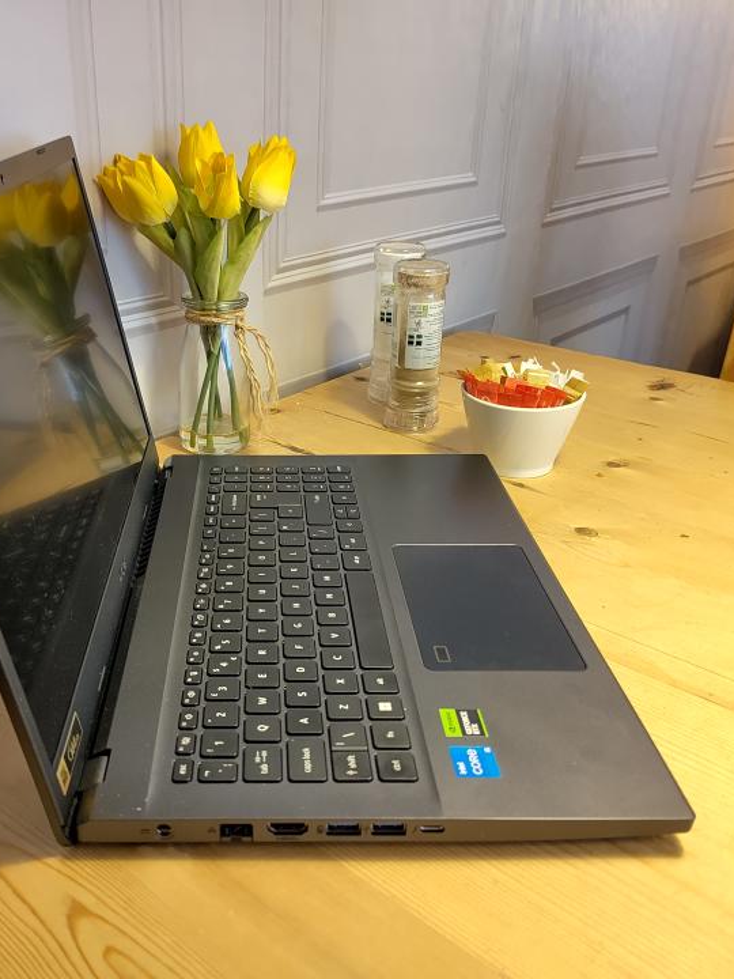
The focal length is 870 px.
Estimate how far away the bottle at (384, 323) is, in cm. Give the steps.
Edges: (412, 242), (370, 400)
Actual size ~ 20.2 cm
Size in pixels = sqrt((412 - 370)**2 + (400 - 242)**2) = 163 px
Depth = focal length * actual size / size in pixels = 870 * 20.2 / 163 = 107.8 cm
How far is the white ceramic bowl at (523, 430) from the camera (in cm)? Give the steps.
Edges: (462, 402), (585, 402)
Actual size ~ 12.1 cm
Size in pixels = 585 - 462 = 123 px
Depth = focal length * actual size / size in pixels = 870 * 12.1 / 123 = 85.6 cm
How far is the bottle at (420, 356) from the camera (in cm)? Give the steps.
Edges: (423, 258), (409, 432)
Actual size ~ 19.0 cm
Size in pixels = sqrt((423 - 409)**2 + (432 - 258)**2) = 175 px
Depth = focal length * actual size / size in pixels = 870 * 19.0 / 175 = 94.5 cm
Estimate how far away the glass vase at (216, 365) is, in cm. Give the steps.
Edges: (216, 304), (216, 454)
Actual size ~ 15.5 cm
Size in pixels = 454 - 304 = 150 px
Depth = focal length * actual size / size in pixels = 870 * 15.5 / 150 = 89.9 cm
